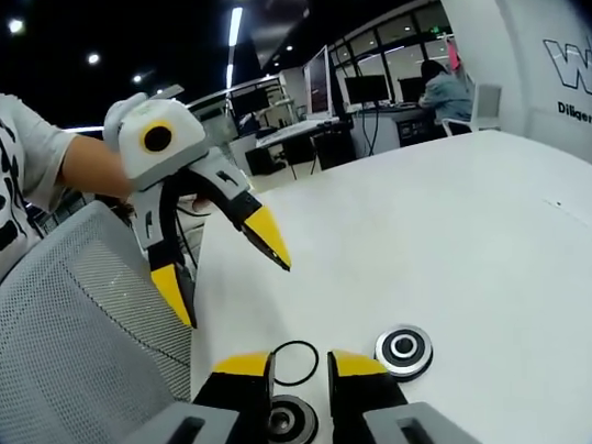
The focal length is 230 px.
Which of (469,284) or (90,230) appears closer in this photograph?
(469,284)

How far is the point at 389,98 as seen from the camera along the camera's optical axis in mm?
2118

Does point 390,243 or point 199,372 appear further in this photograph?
point 390,243

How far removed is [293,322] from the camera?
0.201m

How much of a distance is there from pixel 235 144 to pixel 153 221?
3347 mm

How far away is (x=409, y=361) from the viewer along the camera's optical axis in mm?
120

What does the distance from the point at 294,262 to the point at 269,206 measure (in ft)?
0.697

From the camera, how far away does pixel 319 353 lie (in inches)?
6.48

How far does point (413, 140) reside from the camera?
172.8 cm

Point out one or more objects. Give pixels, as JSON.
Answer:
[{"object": "ring", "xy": [293, 363]}]

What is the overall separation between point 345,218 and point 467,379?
0.274m

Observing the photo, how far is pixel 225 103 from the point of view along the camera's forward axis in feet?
13.142

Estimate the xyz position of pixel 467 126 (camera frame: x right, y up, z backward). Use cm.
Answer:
(120.5, 70.5, -121.6)

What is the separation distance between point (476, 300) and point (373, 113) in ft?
6.623

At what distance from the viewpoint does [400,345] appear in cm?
13.2

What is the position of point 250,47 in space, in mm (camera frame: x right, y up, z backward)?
(-723, 2960, -3059)

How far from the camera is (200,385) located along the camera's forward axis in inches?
6.13

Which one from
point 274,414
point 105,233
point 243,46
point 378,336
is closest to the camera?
point 274,414
